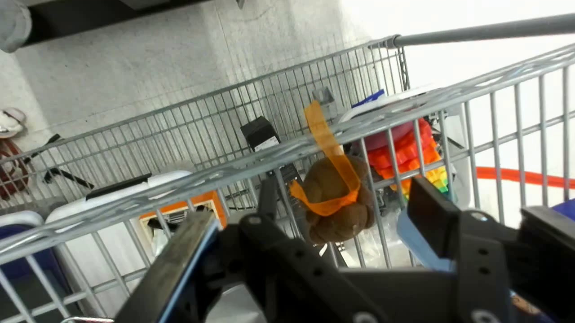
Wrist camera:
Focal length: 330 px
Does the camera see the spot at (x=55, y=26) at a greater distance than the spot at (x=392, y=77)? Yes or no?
no
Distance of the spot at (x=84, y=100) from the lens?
Along the camera's viewing axis, the spot at (x=84, y=100) is 84.0cm out.
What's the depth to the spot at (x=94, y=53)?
From where the picture was taken, the spot at (x=94, y=53) is about 80.7cm away.
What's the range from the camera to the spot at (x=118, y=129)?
The depth of the spot at (x=118, y=129) is 87.9cm.
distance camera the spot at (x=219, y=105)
Measured from the camera, the spot at (x=219, y=105) is 89.7cm away.
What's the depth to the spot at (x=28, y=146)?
The camera is separated from the spot at (x=28, y=146) by 85.0cm.
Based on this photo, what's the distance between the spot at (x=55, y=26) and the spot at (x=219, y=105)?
The spot at (x=219, y=105) lies at a distance from the spot at (x=55, y=26) of about 38.6cm.
